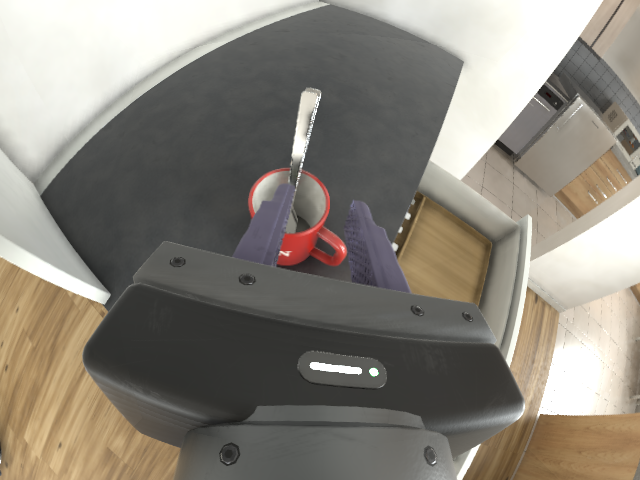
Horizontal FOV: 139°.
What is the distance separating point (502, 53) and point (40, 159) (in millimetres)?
1365

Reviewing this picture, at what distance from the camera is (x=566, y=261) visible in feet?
3.592

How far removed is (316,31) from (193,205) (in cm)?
66.0

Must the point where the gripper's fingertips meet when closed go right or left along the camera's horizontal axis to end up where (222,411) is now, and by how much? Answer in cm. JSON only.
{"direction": "left", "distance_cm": 1.7}

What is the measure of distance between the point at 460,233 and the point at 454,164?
2.486 ft

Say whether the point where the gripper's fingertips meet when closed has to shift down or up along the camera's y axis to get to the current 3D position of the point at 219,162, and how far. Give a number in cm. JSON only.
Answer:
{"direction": "up", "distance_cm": 9.5}

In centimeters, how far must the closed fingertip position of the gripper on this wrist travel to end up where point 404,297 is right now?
11.6

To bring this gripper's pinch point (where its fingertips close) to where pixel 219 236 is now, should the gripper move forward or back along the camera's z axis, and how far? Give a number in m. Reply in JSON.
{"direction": "forward", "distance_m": 0.138}

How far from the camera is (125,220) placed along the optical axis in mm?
308

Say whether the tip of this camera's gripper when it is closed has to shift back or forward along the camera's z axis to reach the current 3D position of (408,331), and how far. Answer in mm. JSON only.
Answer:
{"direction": "back", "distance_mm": 119}

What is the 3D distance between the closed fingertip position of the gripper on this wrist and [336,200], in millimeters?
191

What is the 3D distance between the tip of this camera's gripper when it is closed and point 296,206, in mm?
147

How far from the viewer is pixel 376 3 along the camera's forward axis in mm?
710

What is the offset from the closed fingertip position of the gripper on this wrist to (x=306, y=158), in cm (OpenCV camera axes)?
(-2.1, -10.4, 21.0)

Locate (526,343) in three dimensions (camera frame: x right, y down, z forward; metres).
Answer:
(1.371, 0.687, 1.275)

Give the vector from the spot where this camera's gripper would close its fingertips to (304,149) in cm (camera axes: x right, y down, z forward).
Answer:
(-1.5, -6.4, 5.8)

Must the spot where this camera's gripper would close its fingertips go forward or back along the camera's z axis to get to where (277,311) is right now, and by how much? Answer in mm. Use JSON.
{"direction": "back", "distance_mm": 123}

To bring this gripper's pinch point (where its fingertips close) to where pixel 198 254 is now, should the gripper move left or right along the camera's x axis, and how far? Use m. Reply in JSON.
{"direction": "left", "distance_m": 0.036}

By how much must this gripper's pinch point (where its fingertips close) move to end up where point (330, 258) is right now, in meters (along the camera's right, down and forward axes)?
(0.012, 0.043, 0.112)

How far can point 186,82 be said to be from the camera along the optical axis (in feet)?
1.456
